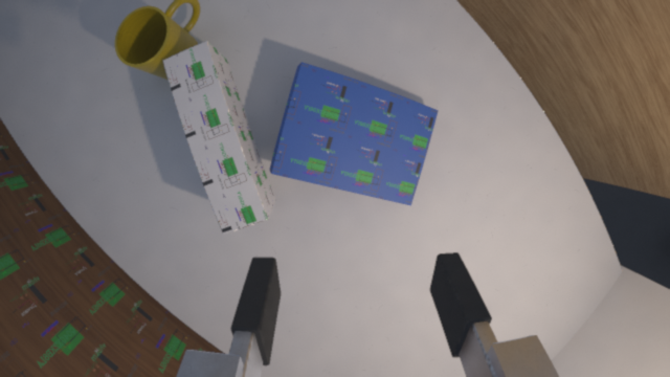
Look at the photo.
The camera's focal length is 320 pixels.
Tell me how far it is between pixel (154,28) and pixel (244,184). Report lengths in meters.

0.230 meters

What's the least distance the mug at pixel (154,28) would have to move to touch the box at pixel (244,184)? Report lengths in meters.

0.004 meters

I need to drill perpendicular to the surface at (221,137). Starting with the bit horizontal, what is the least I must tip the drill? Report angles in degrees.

90°

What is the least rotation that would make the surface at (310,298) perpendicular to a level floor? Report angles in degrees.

90°

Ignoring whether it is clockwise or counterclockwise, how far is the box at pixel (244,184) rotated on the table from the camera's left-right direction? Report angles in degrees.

72°

